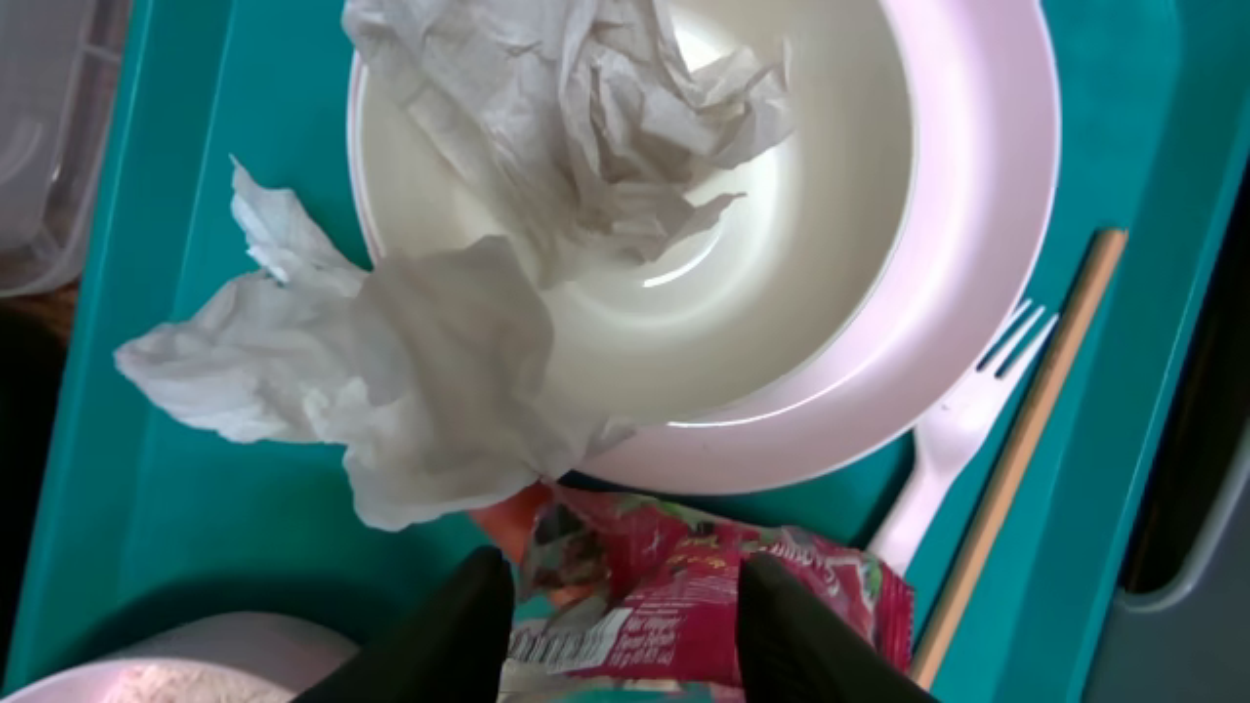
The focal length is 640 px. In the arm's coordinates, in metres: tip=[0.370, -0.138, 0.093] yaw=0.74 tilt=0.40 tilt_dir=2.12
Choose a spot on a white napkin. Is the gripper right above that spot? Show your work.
White napkin: at (549, 88)
Where the gripper would land: (599, 459)
Gap right in the image ≈ -0.012 m
Gap up in the image ≈ 0.084 m
Image right, in the arm's axes = (cos(yaw), sin(yaw)) = (cos(0.74), sin(0.74)) = (0.738, 0.674)
Image up, in the arm's axes = (-sin(yaw), cos(yaw)) = (-0.674, 0.738)
Move = gap right × image right + gap up × image up = -0.012 × (0.738, 0.674) + 0.084 × (-0.674, 0.738) = (-0.065, 0.054) m
Target = tip + move = (0.370, -0.138) + (-0.065, 0.054) = (0.305, -0.084) m
Length of the move = √((-0.065)² + 0.054²) = 0.085 m
Lined up (within 0.02 m)? 0.085 ≥ 0.02, so no
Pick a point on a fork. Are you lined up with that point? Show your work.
Fork: at (958, 422)
Where the gripper would land: (599, 459)
Gap right in the image ≈ 0.108 m
Gap up in the image ≈ 0.008 m
Image right, in the arm's axes = (cos(yaw), sin(yaw)) = (cos(0.74), sin(0.74)) = (0.738, 0.674)
Image up, in the arm's axes = (-sin(yaw), cos(yaw)) = (-0.674, 0.738)
Move = gap right × image right + gap up × image up = 0.108 × (0.738, 0.674) + 0.008 × (-0.674, 0.738) = (0.074, 0.079) m
Target = tip + move = (0.370, -0.138) + (0.074, 0.079) = (0.444, -0.059) m
Length of the move = √(0.074² + 0.079²) = 0.108 m
Lined up (within 0.02 m)? 0.108 ≥ 0.02, so no
